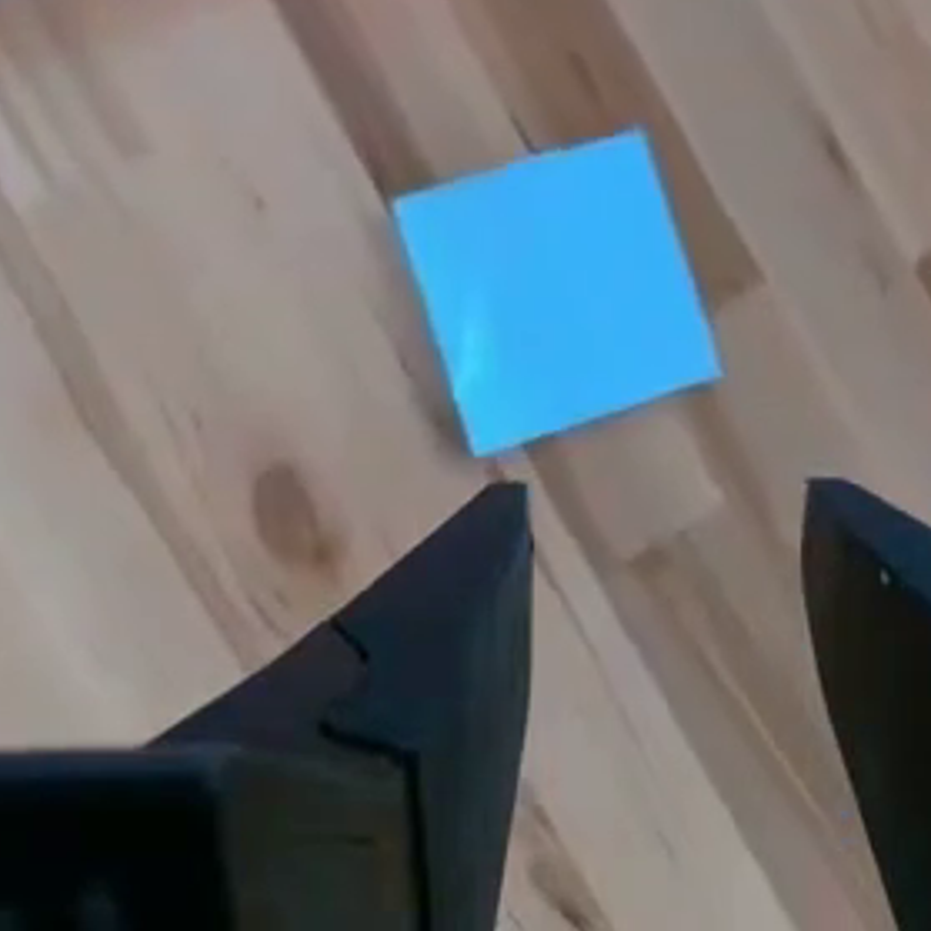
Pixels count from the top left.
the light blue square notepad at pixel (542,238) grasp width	7 cm.
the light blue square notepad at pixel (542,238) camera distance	31 cm.
